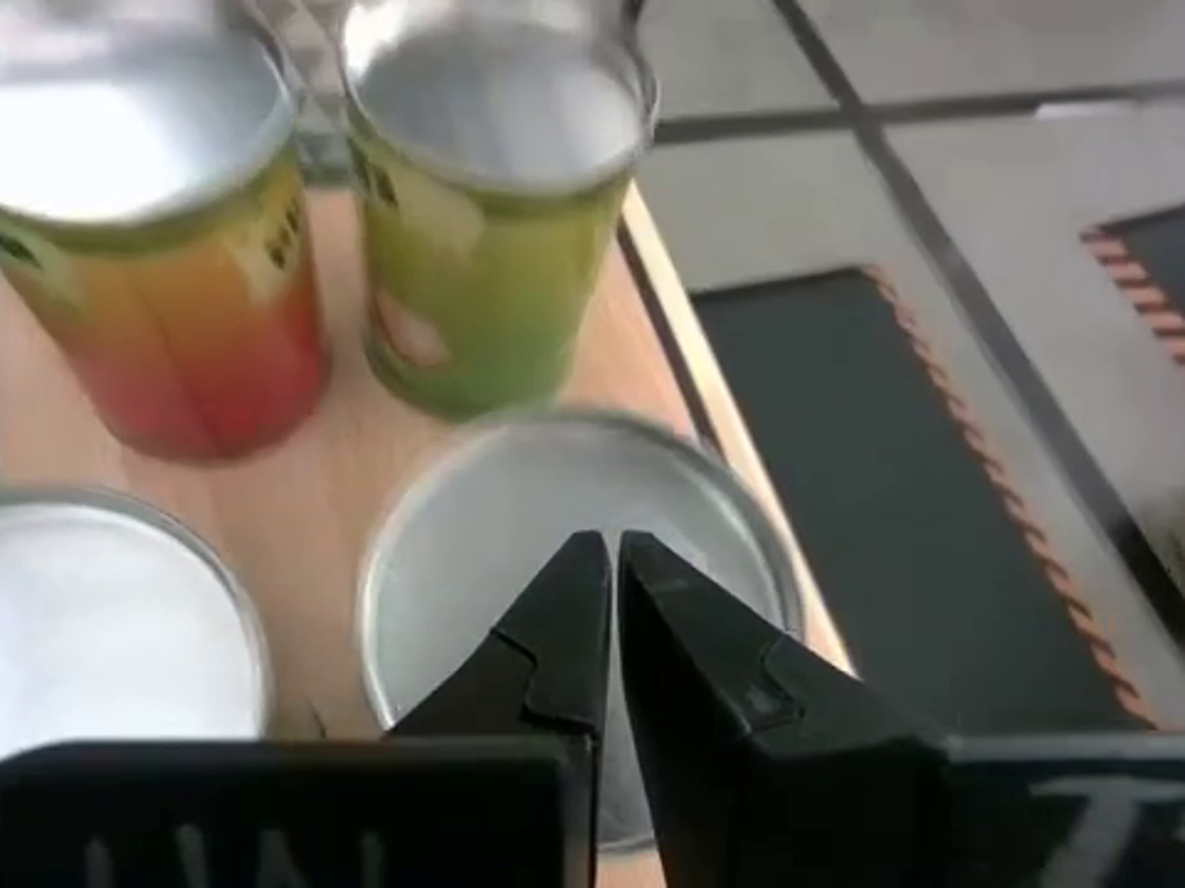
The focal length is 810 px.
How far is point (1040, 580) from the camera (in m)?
1.20
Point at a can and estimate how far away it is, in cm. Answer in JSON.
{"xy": [502, 97], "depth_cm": 16.4}
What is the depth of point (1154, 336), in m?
1.50
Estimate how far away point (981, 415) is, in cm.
133.8
